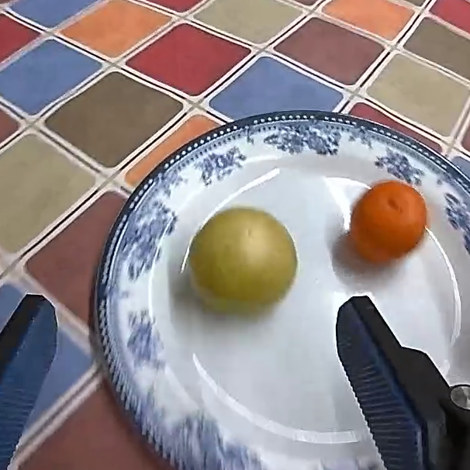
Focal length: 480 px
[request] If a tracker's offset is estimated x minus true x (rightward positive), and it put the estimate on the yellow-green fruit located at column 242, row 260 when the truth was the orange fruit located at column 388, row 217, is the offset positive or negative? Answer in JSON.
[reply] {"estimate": "negative"}
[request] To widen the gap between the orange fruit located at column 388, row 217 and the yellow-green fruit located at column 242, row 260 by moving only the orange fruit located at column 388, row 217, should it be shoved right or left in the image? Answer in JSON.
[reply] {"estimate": "right"}
